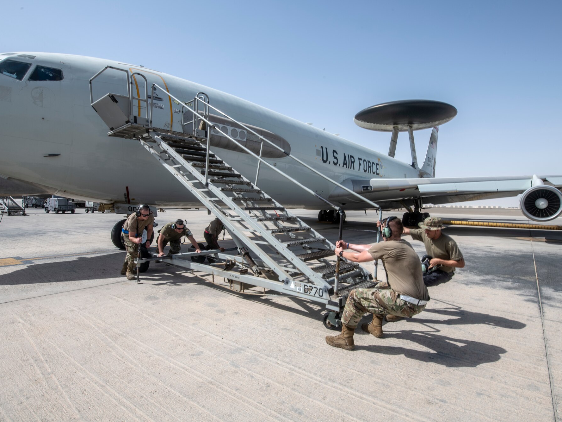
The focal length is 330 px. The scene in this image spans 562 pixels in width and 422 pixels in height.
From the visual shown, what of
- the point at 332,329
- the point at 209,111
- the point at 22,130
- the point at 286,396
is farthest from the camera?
the point at 209,111

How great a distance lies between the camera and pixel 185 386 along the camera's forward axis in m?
2.59

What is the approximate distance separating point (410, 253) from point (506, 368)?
1294 millimetres

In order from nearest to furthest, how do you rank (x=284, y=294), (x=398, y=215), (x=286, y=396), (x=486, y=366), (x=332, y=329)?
(x=286, y=396) < (x=486, y=366) < (x=332, y=329) < (x=284, y=294) < (x=398, y=215)

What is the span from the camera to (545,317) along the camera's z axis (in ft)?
13.4

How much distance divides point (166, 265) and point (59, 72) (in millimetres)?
4187

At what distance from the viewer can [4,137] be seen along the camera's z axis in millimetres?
5557

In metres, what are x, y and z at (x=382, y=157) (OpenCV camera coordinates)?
(5.76, -3.05, 18.31)

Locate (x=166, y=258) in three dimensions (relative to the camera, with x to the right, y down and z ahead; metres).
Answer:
(-2.05, 0.85, 5.99)

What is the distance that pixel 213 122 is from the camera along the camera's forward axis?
7.77m

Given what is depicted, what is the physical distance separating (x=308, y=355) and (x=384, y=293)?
36.9 inches

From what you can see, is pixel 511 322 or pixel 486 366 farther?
pixel 511 322

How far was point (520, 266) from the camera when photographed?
7283 millimetres

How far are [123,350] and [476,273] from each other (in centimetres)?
647

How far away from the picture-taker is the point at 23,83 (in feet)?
19.0

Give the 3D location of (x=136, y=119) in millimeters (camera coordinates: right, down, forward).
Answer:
(-2523, -1612, 5861)

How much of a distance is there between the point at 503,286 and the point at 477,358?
10.8ft

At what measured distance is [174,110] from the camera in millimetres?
7331

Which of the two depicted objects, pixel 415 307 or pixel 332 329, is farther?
pixel 332 329

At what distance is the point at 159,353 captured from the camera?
3113 mm

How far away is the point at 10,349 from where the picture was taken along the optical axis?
10.4ft

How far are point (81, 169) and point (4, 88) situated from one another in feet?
5.41
